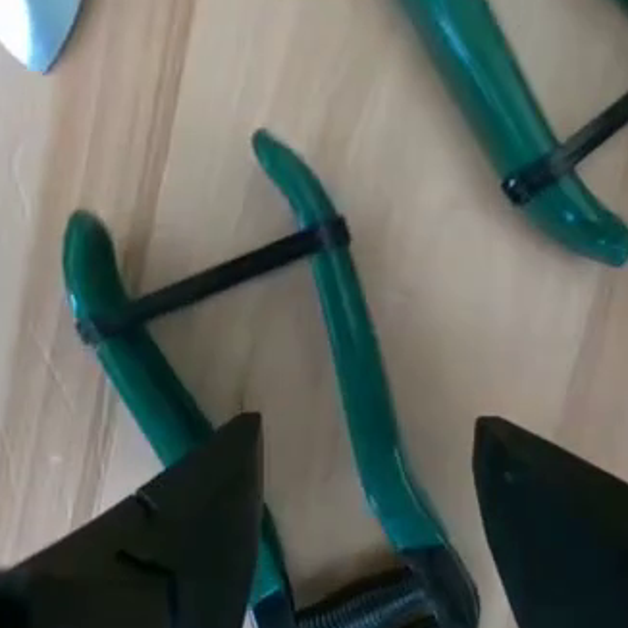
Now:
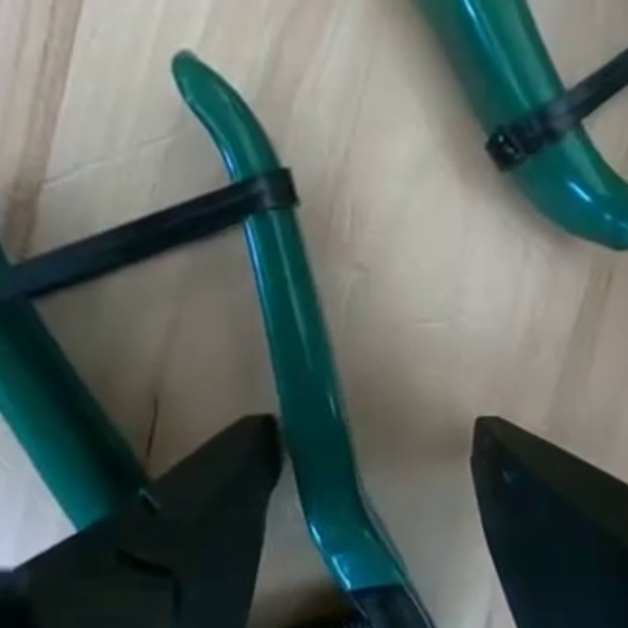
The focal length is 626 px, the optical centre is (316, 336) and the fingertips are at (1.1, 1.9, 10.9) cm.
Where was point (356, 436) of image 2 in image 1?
[402, 426]
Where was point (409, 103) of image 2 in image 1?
[437, 157]
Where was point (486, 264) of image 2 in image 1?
[508, 283]
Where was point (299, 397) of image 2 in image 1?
[356, 396]
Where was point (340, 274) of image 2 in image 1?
[387, 296]
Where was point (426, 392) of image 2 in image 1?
[461, 386]
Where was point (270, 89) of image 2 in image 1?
[325, 152]
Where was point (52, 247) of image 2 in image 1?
[162, 285]
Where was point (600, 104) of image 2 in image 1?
[590, 152]
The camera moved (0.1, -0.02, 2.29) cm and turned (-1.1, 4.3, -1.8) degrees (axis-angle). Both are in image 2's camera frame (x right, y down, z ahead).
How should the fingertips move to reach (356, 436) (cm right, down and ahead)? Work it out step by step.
Match in image 1: (402, 426)
Lens distortion: small
Corrected for the turn = (402, 426) rotated by (1.1, -4.3, 1.8) degrees = (352, 415)
Disparity in y = 415 - 436 = -21 px
Pixels from centre = 415 - 336 = 79 px
Depth = (focal length * move down - pixels from centre * move ahead) / disparity = (626 * (-0.02) - 79 * 2.29) / (-21) = (-12.52 - 180.91) / (-21) = -193.43 / (-21) = 9.2 cm
Right of the camera = (x - centre x) * depth / focal length = (356 - 316) * 9.2 / 626 = 0.6 cm
Down from the camera = (y - centre y) * depth / focal length = (436 - 336) * 9.2 / 626 = 1.5 cm
Offset = (right, down, depth) - fingertips = (0.6, 1.5, 9.2) - (1.1, 1.9, 10.9) = (-0.5, -0.4, -1.7) cm
Is that point where the fingertips would close? yes
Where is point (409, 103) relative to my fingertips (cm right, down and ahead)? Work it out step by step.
Match in image 1: (437, 157)
Lens distortion: small
Corrected for the turn = (437, 157) rotated by (1.1, -4.3, 1.8) degrees = (395, 149)
Disparity in y = 149 - 103 = 46 px
Pixels from centre = 149 - 336 = -187 px
Depth = (focal length * move down - pixels from centre * move ahead) / disparity = (626 * (-0.02) - (-187) * 2.29) / 46 = (-12.52 - (-428.23)) / 46 = 415.71 / 46 = 9.0 cm
Right of the camera = (x - centre x) * depth / focal length = (409 - 316) * 9.0 / 626 = 1.3 cm
Down from the camera = (y - centre y) * depth / focal length = (103 - 336) * 9.0 / 626 = -3.3 cm
Offset = (right, down, depth) - fingertips = (1.3, -3.3, 9.0) - (1.1, 1.9, 10.9) = (0.2, -5.2, -1.9) cm
Is that point where the fingertips would close? no
